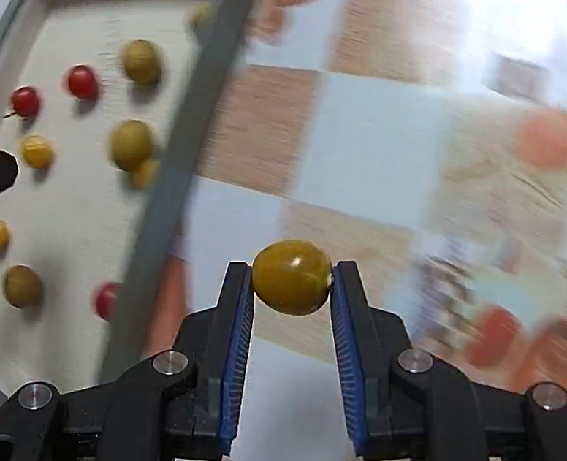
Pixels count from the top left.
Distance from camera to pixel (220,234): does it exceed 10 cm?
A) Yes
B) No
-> A
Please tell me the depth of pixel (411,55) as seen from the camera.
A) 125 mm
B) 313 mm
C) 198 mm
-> C
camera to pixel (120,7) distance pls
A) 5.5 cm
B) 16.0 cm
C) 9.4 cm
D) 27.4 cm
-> D
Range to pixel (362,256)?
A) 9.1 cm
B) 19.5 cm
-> B
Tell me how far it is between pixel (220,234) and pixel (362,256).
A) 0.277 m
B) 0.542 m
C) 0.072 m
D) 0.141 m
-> C
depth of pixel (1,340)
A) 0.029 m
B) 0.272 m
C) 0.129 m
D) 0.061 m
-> B
